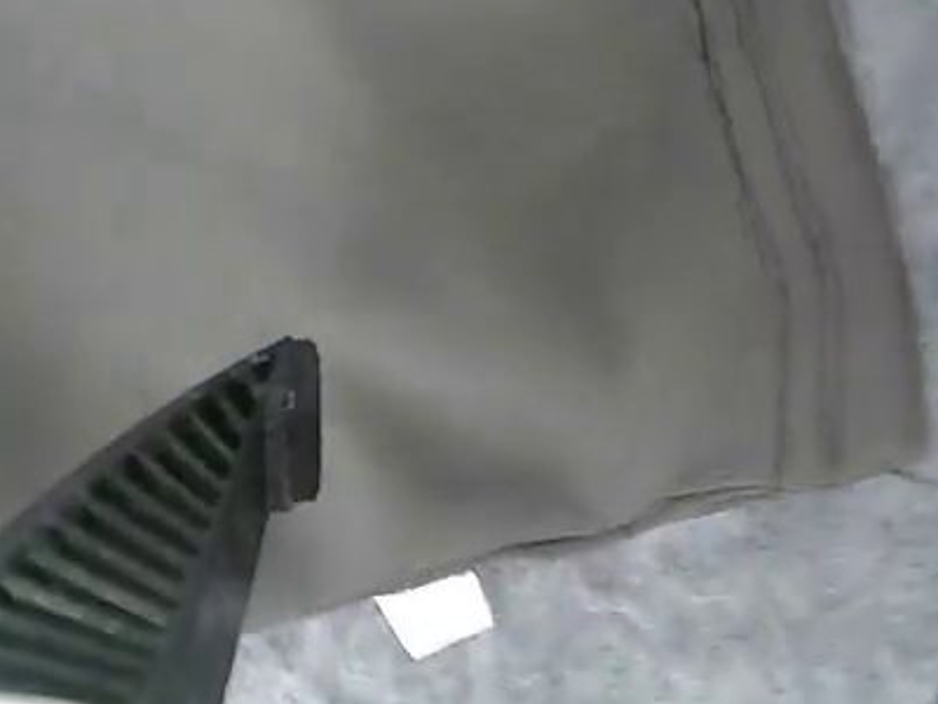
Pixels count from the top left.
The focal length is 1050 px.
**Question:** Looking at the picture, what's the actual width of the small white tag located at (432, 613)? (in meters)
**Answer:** Probably around 0.011 m.

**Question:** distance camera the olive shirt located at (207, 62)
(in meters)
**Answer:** It's about 0.166 m away.

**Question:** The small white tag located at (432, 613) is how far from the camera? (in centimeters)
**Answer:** It's 17.2 cm away.

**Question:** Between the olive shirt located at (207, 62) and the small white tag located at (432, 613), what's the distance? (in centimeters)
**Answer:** Somewhere around 9.6 cm.

